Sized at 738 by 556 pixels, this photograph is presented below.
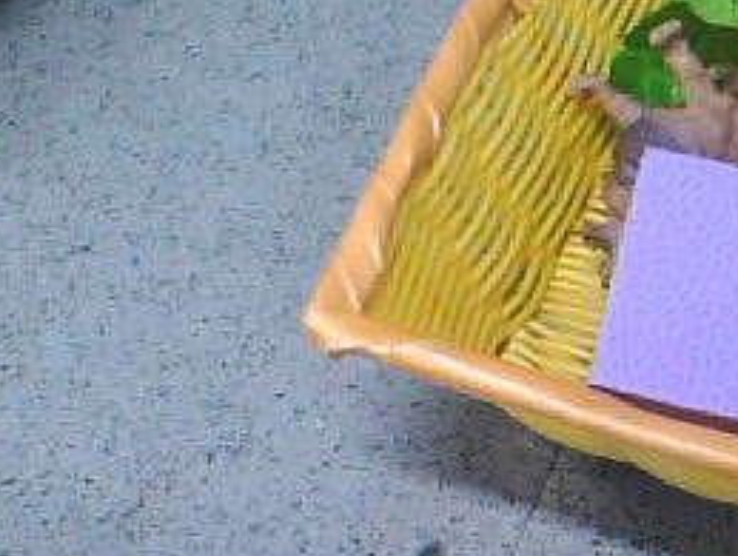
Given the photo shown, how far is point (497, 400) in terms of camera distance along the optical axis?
317mm

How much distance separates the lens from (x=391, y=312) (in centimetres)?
35.2

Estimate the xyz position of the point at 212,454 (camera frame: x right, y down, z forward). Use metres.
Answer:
(-0.044, 0.049, 0.391)

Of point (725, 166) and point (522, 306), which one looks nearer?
point (725, 166)

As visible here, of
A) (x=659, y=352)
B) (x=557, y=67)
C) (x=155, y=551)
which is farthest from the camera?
(x=557, y=67)

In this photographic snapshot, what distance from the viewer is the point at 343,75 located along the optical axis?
492 millimetres

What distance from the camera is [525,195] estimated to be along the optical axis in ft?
1.347

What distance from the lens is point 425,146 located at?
1.231ft

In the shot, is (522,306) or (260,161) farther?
(260,161)

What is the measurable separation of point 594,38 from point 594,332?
10.7cm

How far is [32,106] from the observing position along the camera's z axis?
19.28 inches

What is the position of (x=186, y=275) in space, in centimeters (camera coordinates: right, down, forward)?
(-5.7, -0.1, 43.5)

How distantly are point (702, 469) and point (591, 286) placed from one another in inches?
4.52

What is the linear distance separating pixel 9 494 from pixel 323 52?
0.652 ft

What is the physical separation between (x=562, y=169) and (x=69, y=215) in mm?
159

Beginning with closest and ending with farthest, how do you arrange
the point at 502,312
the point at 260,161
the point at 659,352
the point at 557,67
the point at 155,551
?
1. the point at 659,352
2. the point at 155,551
3. the point at 502,312
4. the point at 557,67
5. the point at 260,161

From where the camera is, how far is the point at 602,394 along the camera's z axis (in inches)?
12.44

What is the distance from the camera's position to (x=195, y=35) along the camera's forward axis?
1.674 feet

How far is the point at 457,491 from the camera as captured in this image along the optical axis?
37.9 centimetres

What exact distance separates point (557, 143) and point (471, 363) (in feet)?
0.422

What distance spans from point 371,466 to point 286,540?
0.032 meters

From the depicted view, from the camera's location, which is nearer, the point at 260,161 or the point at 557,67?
the point at 557,67

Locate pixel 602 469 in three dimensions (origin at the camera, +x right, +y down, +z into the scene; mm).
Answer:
(64, 52, 381)
